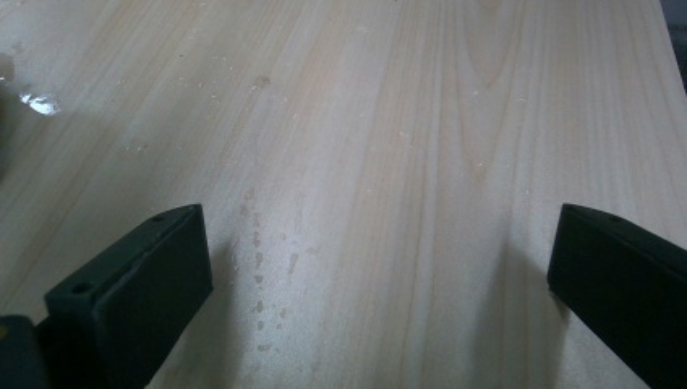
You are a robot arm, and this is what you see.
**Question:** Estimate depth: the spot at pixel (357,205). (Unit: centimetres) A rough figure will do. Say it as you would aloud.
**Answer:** eleven centimetres

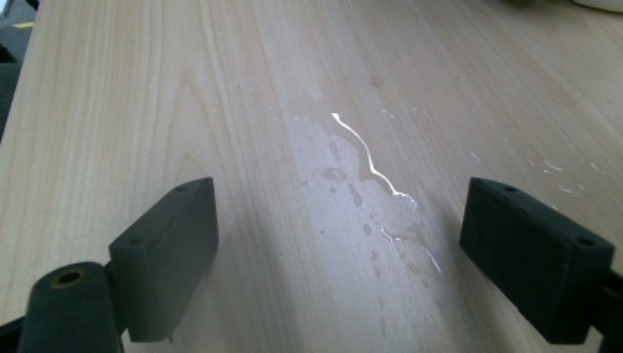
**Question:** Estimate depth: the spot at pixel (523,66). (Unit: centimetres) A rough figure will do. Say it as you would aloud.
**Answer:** fourteen centimetres

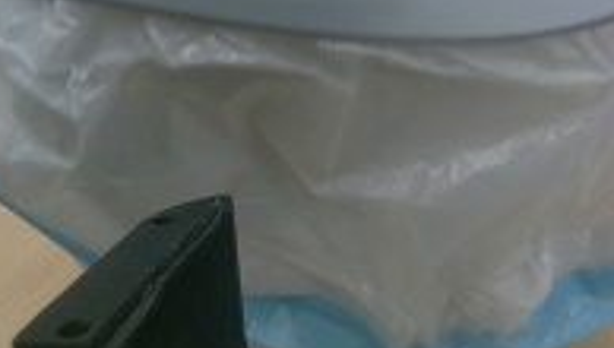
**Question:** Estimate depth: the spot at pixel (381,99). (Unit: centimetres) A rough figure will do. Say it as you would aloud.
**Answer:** twelve centimetres

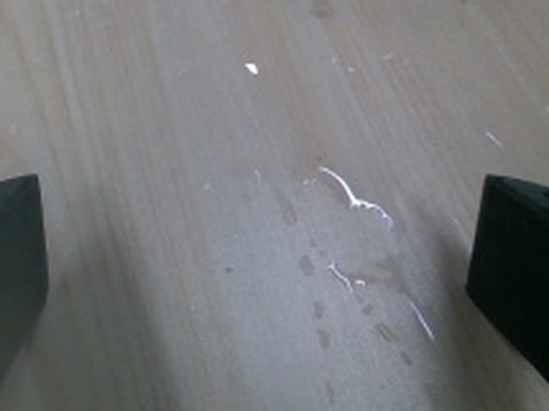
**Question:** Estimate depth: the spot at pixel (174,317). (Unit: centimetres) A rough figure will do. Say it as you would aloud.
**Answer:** ten centimetres

